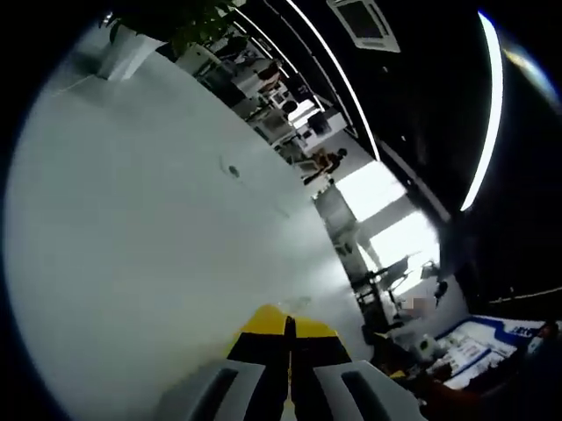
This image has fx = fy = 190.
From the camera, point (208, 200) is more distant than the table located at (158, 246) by 128 millimetres.
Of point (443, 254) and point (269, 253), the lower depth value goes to point (269, 253).
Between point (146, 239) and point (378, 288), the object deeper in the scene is point (378, 288).
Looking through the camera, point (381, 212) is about 4695 millimetres away.
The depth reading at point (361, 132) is 5308 millimetres.
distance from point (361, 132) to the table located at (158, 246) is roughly 6572 millimetres
